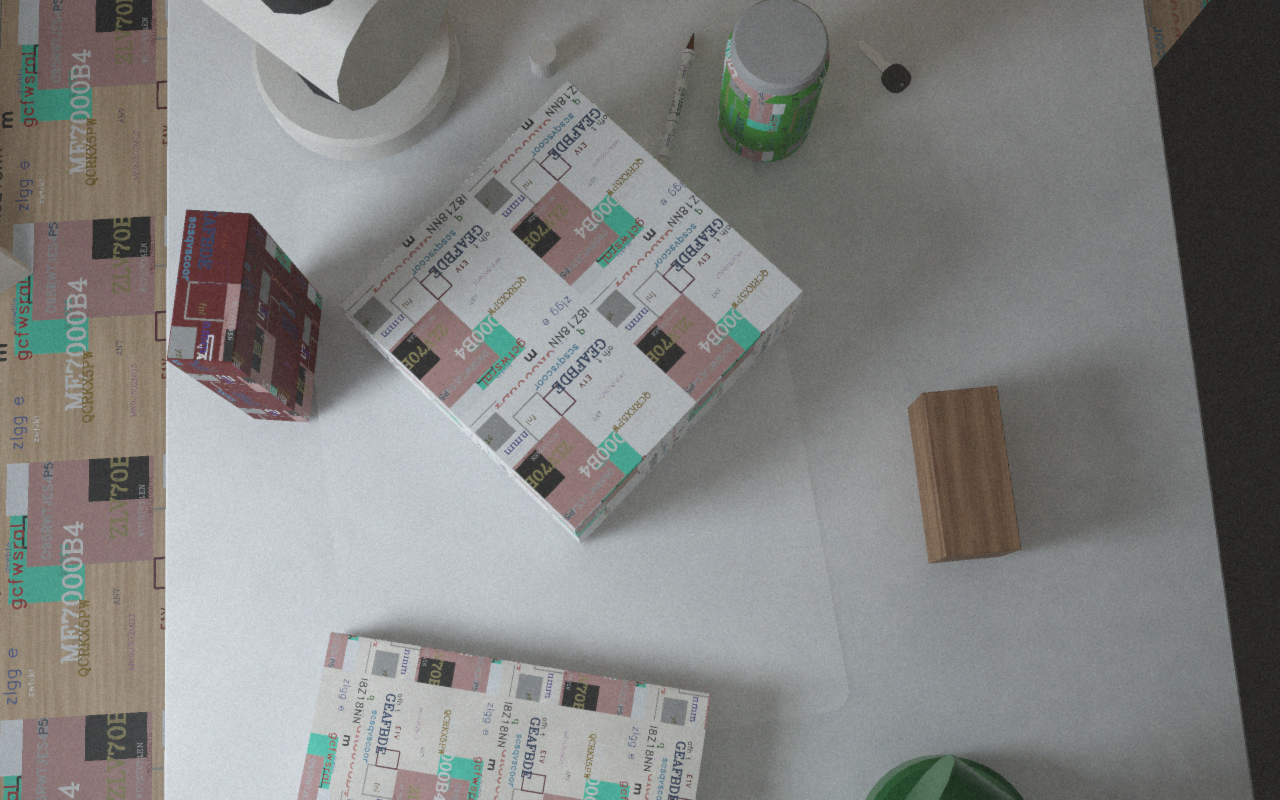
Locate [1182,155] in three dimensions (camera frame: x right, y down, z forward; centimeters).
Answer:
(49.5, -22.3, 130.1)

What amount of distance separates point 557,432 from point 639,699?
0.573ft

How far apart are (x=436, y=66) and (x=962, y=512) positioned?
1.503ft

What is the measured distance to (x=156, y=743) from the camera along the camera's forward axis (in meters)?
1.645

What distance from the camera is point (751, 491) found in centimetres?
94.8

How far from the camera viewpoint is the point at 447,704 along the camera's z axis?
887 millimetres

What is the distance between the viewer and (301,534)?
0.944m

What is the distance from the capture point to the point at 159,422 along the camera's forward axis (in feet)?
5.634

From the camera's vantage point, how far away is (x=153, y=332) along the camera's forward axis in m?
1.739

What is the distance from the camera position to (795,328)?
96.9 centimetres

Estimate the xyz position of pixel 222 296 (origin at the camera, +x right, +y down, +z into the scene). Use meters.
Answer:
(-0.230, -0.057, 0.787)

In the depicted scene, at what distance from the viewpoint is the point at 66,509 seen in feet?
5.569

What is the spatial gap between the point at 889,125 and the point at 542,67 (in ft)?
0.804

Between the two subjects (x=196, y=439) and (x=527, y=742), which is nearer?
(x=527, y=742)

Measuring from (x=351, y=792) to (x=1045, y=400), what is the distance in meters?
0.517

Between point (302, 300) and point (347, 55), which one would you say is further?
point (302, 300)

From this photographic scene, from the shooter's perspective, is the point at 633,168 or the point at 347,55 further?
the point at 633,168

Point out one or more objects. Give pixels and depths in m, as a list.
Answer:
- block [963, 475]: 0.896 m
- box [244, 317]: 0.796 m
